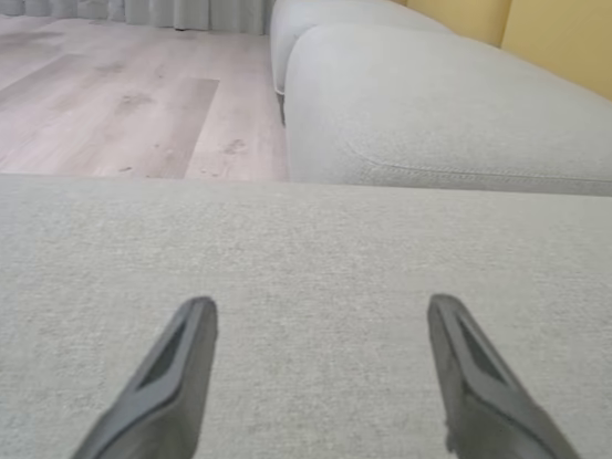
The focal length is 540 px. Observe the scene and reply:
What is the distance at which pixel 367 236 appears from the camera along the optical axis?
33.9cm

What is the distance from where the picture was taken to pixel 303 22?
66.23 inches

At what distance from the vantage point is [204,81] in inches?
91.02

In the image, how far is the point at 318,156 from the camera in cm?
78.9

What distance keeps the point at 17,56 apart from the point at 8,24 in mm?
941

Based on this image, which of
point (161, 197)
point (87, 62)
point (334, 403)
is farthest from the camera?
point (87, 62)

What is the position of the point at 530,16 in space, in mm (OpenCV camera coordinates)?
(601, -571, 1467)

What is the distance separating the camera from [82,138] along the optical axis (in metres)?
1.581

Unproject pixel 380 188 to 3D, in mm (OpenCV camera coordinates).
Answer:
(59, -32, 430)

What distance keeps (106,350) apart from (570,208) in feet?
1.160

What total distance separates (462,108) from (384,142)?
0.151 meters

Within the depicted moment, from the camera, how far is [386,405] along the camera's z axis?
0.209 meters

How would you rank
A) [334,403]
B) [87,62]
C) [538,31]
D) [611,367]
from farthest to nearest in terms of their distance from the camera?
1. [87,62]
2. [538,31]
3. [611,367]
4. [334,403]

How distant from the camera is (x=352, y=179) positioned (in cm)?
65.4

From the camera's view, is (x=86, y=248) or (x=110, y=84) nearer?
(x=86, y=248)

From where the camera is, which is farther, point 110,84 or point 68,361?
point 110,84

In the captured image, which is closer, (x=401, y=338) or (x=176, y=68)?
(x=401, y=338)

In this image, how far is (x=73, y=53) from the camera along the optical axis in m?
2.588

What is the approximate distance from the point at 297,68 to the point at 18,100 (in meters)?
1.089

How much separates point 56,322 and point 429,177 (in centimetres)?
46.3

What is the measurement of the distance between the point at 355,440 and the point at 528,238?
0.216 meters

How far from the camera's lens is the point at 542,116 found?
0.741 metres

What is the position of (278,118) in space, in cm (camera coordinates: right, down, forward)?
(-9.5, -38.2, 192.3)
